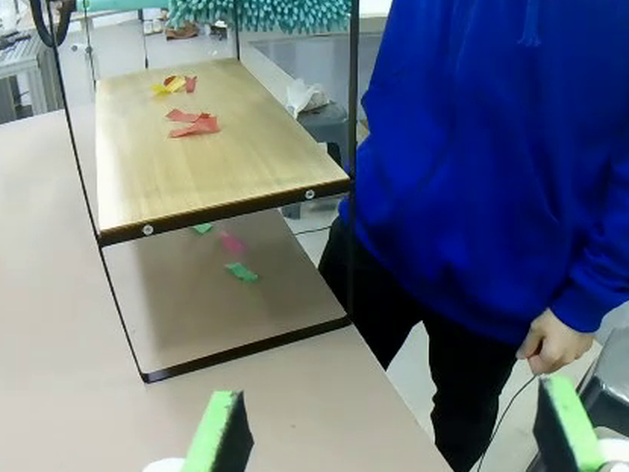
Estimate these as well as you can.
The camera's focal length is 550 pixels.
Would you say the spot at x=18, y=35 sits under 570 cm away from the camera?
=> Yes.
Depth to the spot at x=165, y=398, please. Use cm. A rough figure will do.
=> About 46 cm.
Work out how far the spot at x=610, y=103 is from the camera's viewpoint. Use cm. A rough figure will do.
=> The depth is 41 cm.
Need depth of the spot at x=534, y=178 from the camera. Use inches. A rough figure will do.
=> 19 in or so.
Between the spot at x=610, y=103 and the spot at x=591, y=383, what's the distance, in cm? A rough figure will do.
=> About 81 cm, straight-line.
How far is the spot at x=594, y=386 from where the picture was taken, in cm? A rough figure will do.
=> That's 101 cm.
